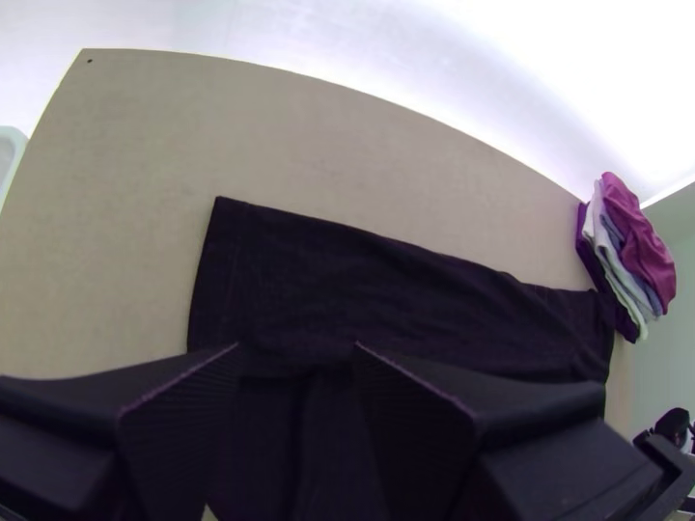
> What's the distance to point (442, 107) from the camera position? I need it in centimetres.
49.0 cm
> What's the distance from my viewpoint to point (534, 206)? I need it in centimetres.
51.1 cm
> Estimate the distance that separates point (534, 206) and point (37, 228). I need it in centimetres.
67.4 cm
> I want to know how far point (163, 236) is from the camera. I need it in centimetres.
24.2 cm
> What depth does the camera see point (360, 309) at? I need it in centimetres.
28.9 cm
